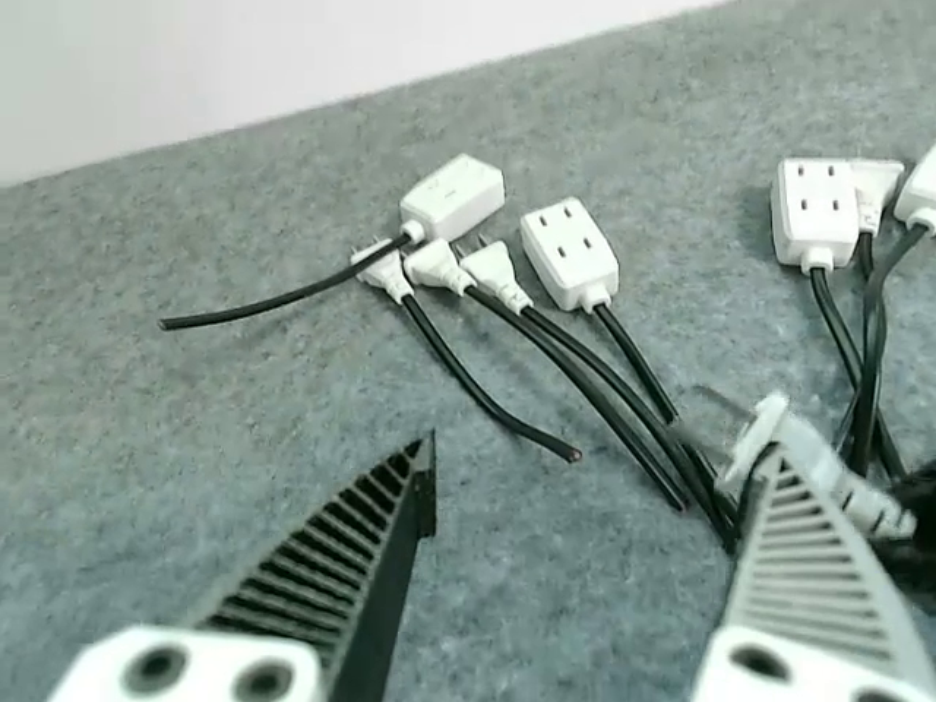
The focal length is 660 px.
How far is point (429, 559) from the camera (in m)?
0.23
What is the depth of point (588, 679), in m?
0.20
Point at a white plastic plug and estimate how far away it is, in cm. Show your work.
Position in the image: (574, 259)
Edges: (539, 274), (604, 238)
Span in the image = √((604 − 539)² + (274 − 238)²) = 74 px
True span ≈ 3.2 cm
Depth = focal length × true span ÷ span in the image = 660 × 3.2 ÷ 74 = 28.5 cm
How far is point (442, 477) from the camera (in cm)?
24.8
